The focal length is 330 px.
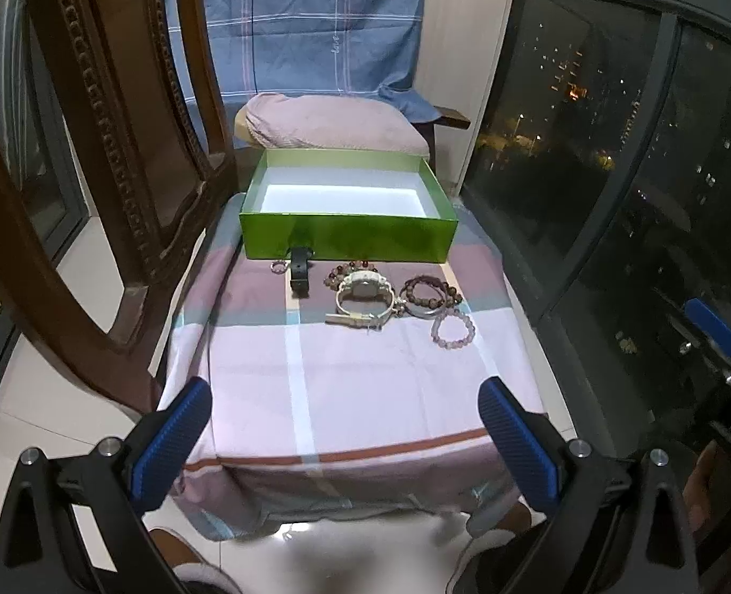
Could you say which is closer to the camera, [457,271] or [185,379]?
[185,379]

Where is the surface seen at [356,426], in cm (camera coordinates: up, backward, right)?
(-11.9, -28.3, -0.7)

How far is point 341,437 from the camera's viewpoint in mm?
274

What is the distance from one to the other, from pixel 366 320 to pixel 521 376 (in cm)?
19.3

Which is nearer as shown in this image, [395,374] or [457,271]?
[395,374]

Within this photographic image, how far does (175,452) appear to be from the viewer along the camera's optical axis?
0.075 m

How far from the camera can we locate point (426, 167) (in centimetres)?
50.9

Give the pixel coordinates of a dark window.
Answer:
(610,161)

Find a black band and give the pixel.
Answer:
(300, 267)

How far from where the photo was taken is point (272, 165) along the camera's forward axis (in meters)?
0.516

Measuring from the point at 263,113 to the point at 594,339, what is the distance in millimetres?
1004

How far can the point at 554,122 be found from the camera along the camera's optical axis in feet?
2.781

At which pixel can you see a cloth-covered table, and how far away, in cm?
[344, 368], 32.3 cm

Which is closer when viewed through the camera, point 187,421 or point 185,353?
point 187,421

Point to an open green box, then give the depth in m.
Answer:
(349, 238), 0.405 m

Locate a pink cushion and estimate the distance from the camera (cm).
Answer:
[333,126], 57.7 cm

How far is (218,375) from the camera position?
0.294m

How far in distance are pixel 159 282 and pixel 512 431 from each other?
287 millimetres

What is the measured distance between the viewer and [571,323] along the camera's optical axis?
0.841m

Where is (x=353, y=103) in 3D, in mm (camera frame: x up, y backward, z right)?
(494, -731, -24)

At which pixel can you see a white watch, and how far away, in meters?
[362, 294], 0.381 meters

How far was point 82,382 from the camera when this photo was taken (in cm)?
14.4

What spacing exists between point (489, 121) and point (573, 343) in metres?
0.969
